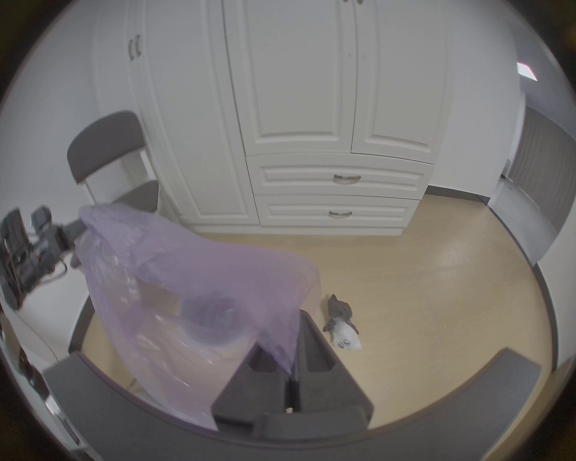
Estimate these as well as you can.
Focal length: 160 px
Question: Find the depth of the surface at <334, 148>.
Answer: 51.3 centimeters.

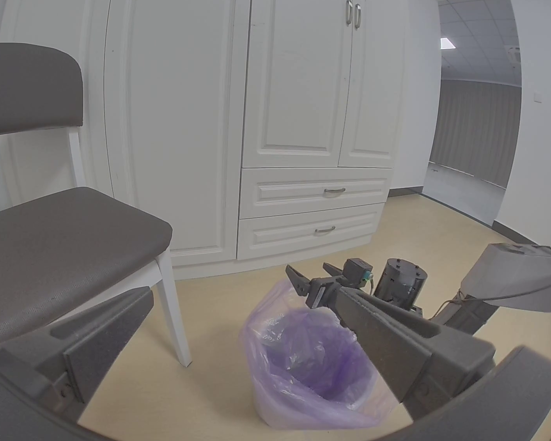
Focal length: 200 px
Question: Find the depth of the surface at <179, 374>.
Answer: 43.2 centimeters.

